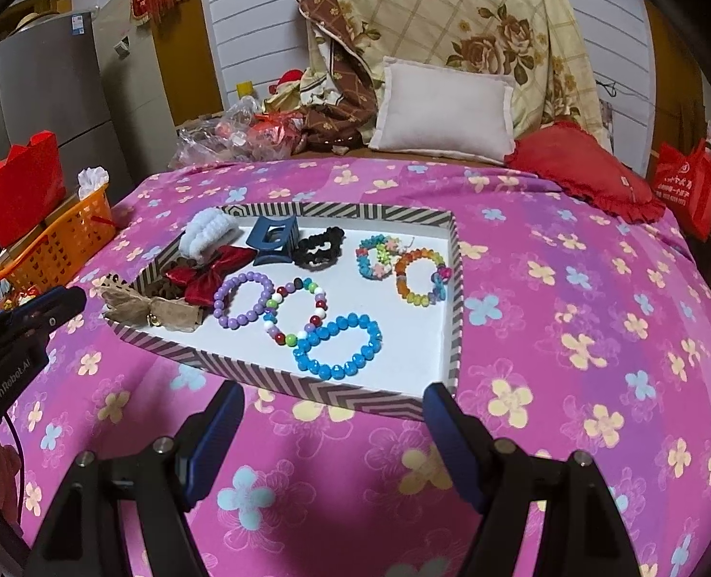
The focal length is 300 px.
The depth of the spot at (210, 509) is 13.0 cm.
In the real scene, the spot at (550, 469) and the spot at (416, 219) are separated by 29.7 cm, point to point.
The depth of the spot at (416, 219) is 32.6 cm.
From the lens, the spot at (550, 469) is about 5.9 cm away.
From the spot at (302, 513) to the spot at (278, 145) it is 85.1 cm.
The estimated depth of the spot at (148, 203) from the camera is 55.5 cm.
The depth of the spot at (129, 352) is 23.2 cm.
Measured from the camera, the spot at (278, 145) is 75.9 cm away.
